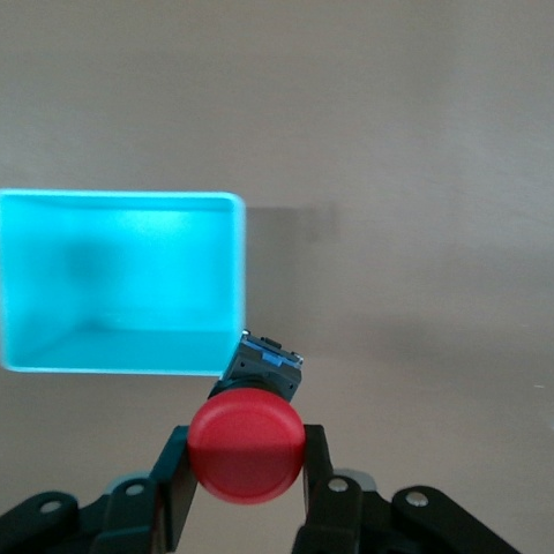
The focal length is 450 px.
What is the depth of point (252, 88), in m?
0.309
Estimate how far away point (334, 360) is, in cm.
33.7
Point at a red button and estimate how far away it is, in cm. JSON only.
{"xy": [246, 433], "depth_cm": 14.0}
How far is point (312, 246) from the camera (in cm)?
32.5
